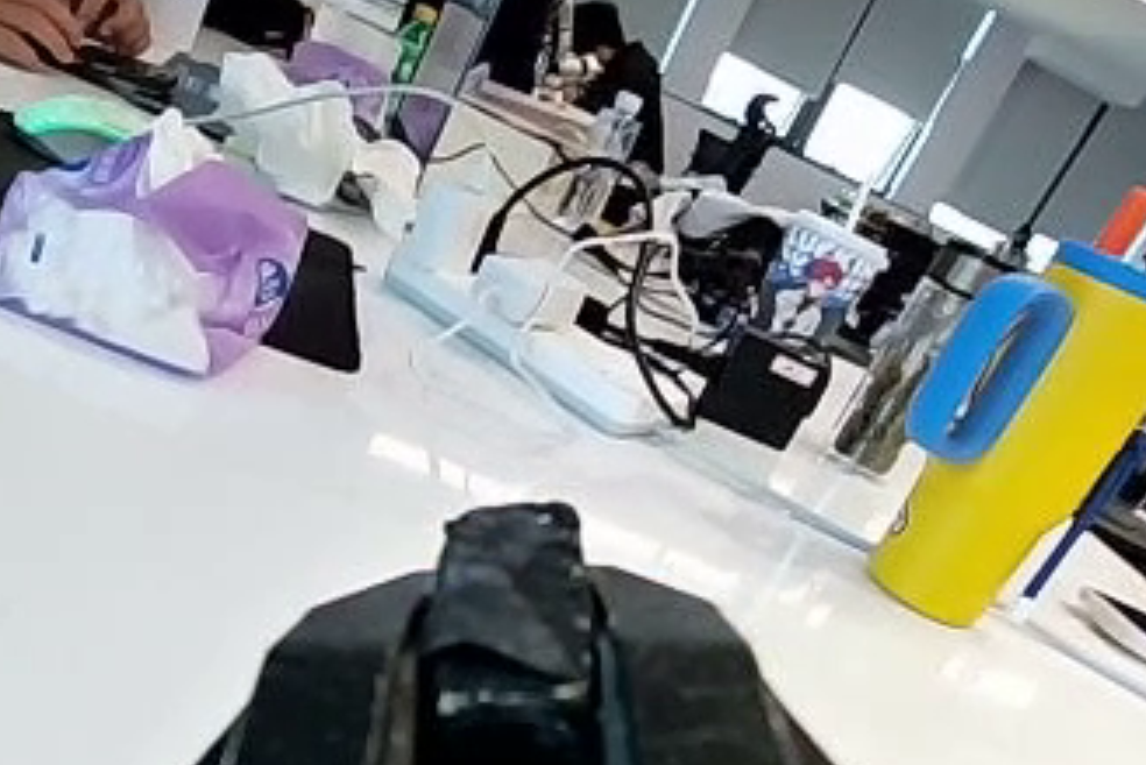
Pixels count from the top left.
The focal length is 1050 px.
To crop the yellow tumbler out of this picture while leaving the white power strip in, which edge, left or right, should the crop come from?
A. right
B. left

A. right

If the robot grabbed the yellow tumbler when it meant to grab the white power strip, did it err to the left or right?
A. left
B. right

B. right

